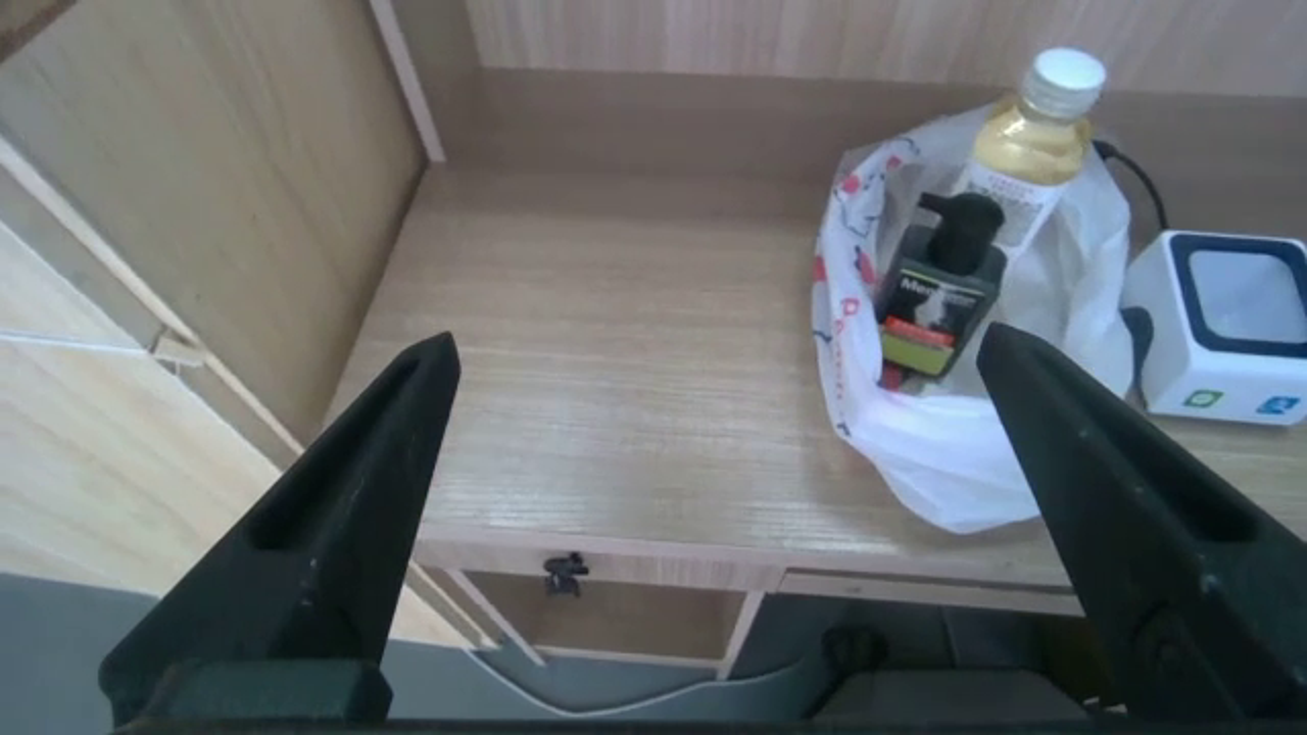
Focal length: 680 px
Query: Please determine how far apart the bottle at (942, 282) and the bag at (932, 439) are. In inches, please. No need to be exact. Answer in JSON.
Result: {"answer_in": 4}
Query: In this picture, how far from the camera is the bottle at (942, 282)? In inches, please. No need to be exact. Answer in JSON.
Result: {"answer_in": 16}
